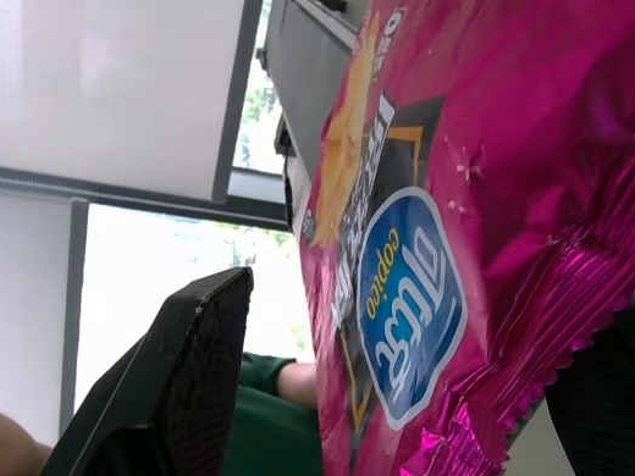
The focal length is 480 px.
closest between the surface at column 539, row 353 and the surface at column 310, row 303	The surface at column 539, row 353
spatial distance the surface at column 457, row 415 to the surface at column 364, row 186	8.6 cm
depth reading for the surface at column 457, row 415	7.1 cm
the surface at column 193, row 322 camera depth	7.3 cm
